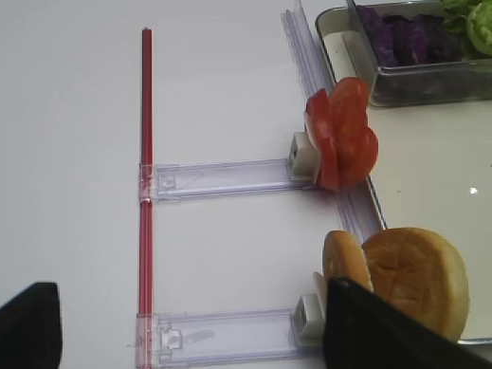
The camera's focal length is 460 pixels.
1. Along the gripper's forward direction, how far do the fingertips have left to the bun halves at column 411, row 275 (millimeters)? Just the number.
147
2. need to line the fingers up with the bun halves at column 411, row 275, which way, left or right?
right
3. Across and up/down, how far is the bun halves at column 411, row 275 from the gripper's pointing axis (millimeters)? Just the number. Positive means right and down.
(137, 74)
